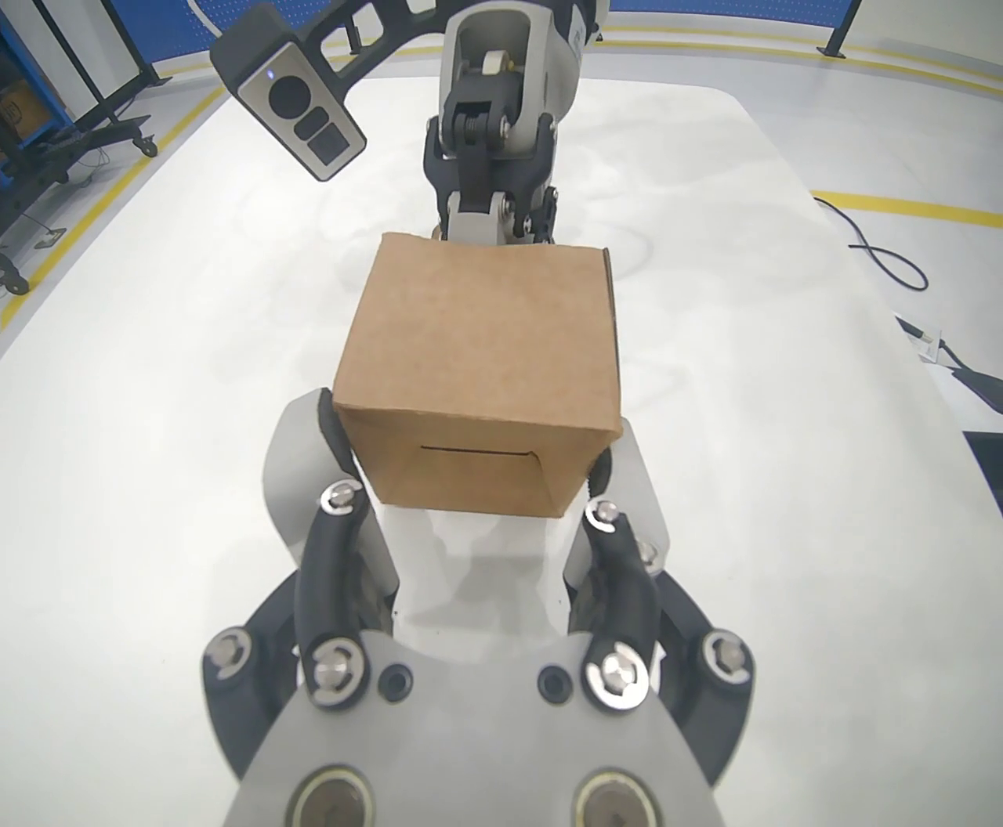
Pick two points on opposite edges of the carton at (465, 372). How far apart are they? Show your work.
Real size ≈ 7.6 cm
Endpoints: (340, 361), (620, 386)
Size in the image = √((620 - 340)² + (386 - 361)²) = 281 px
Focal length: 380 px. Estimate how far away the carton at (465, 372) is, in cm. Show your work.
Distance from the camera = focal length · real size / size in the image = 380 · 7.6 / 281 = 10.3 cm
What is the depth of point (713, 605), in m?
0.144
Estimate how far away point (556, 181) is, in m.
0.303
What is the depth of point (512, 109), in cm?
12.1
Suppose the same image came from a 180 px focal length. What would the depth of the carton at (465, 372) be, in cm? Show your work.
Distance from the camera = focal length · real size / size in the image = 180 · 7.6 / 281 = 4.9 cm
